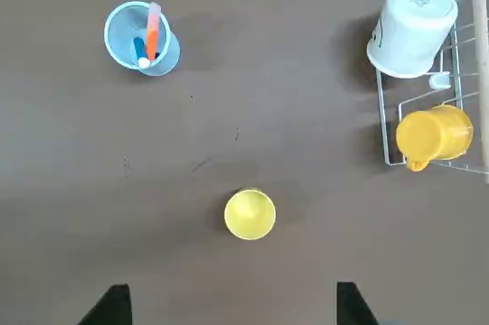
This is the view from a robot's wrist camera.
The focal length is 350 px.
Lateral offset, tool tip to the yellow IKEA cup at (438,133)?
Best guess: 230 millimeters to the right.
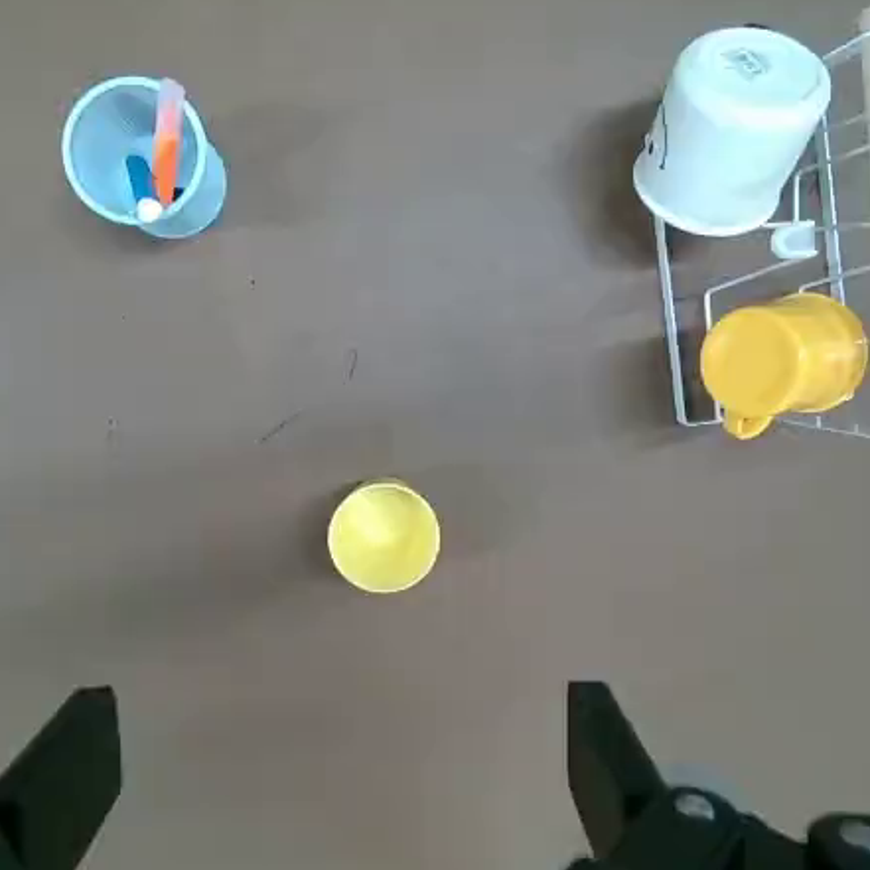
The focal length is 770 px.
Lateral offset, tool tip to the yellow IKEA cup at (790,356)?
Best guess: 231 millimeters to the right.
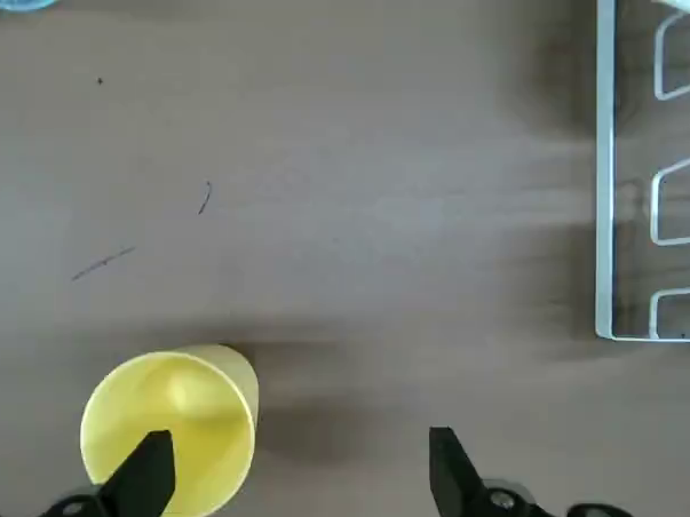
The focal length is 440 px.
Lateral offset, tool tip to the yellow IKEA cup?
Best guess: 69 millimeters to the left.
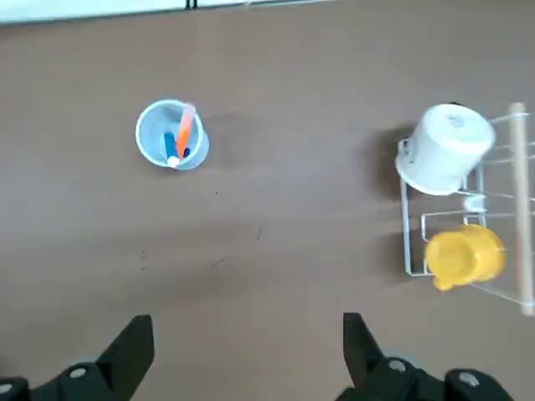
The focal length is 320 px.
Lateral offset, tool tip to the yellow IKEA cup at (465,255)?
Best guess: 243 millimeters to the right.
